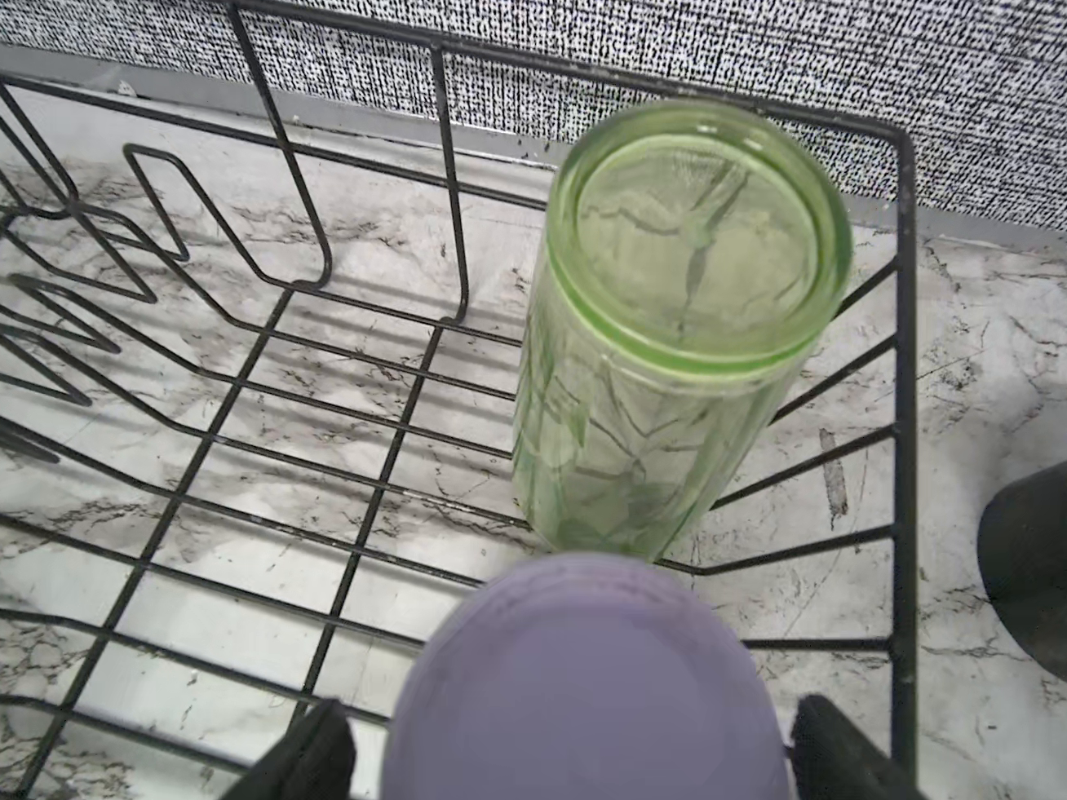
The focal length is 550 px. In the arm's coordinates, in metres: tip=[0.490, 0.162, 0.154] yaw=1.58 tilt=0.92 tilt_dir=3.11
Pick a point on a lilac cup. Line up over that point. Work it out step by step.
Lilac cup: pixel (582, 797)
Going straight down, the gripper lands at: (577, 737)
Offset right in the image ≈ 0.000 m
Offset up in the image ≈ -0.006 m
Image right, in the arm's axes = (cos(yaw), sin(yaw)) = (cos(1.58), sin(1.58)) = (-0.009, 1.000)
Image up, in the arm's axes = (-sin(yaw), cos(yaw)) = (-1.000, -0.009)
Move = offset right · image right + offset up · image up = 0.000 · (-0.009, 1.000) + (-0.006) · (-1.000, -0.009) = (0.006, 0.000) m
Target = tip + move = (0.490, 0.162) + (0.006, 0.000) = (0.496, 0.162) m
Distance to move = √(0.006² + 0.000²) = 0.006 m
Lined up already (within 0.02 m)? 0.006 < 0.02, so yes
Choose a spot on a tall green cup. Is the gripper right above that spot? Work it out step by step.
Tall green cup: pixel (665, 332)
Going straight down, the gripper lands at: (577, 737)
Offset right in the image ≈ 0.014 m
Offset up in the image ≈ 0.060 m
Image right, in the arm's axes = (cos(yaw), sin(yaw)) = (cos(1.58), sin(1.58)) = (-0.009, 1.000)
Image up, in the arm's axes = (-sin(yaw), cos(yaw)) = (-1.000, -0.009)
Move = offset right · image right + offset up · image up = 0.014 · (-0.009, 1.000) + 0.060 · (-1.000, -0.009) = (-0.060, 0.013) m
Target = tip + move = (0.490, 0.162) + (-0.060, 0.013) = (0.430, 0.175) m
Distance to move = √((-0.060)² + 0.013²) = 0.061 m
Lined up (within 0.02 m)? 0.061 ≥ 0.02, so no
